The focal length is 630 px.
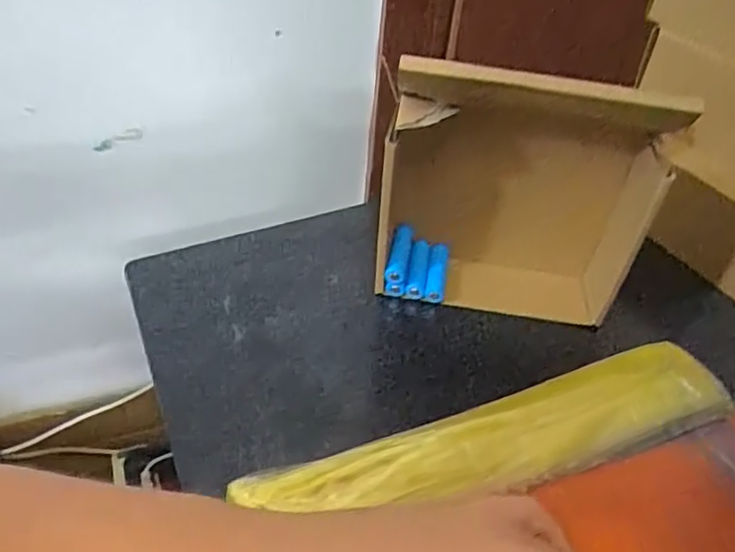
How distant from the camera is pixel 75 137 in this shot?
63.3 cm

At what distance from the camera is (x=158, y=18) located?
1.509 ft

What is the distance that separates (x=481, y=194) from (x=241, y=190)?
386mm

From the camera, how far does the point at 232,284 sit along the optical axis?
0.458m

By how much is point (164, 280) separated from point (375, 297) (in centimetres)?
15.5

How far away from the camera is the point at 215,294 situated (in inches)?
17.82

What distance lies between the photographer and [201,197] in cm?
75.1

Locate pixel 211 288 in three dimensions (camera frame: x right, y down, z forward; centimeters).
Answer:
(-11.4, 0.9, 45.6)

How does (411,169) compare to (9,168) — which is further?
(9,168)

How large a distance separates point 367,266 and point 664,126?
0.717 feet

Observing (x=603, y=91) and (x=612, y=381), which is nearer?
(x=612, y=381)

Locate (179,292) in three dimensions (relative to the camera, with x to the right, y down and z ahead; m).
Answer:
(-0.136, 0.012, 0.454)

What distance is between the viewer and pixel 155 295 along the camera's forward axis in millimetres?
449

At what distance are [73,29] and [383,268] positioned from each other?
0.297 meters

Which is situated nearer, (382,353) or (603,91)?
(603,91)

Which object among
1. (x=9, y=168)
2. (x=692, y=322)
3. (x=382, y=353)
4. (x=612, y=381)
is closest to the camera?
(x=612, y=381)

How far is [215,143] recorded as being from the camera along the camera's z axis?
67.9cm

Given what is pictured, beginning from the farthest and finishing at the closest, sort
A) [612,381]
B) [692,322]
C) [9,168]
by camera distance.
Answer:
[9,168], [692,322], [612,381]

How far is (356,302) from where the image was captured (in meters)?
0.453

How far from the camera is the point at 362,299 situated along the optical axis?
1.495 ft

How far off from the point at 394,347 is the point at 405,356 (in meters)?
0.010

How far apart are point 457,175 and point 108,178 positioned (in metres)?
0.430

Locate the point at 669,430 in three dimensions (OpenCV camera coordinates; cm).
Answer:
(12.5, 6.4, 26.0)
